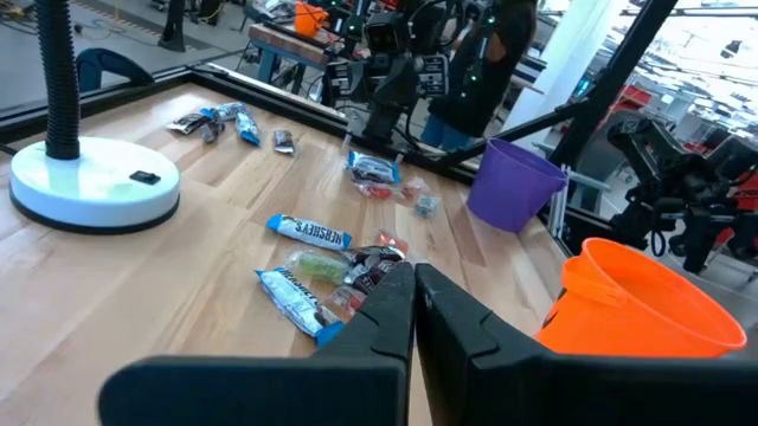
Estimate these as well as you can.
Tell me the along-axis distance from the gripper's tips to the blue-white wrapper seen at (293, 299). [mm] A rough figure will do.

Approximately 182 millimeters

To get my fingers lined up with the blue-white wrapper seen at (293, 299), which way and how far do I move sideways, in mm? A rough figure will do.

85 millimeters to the left

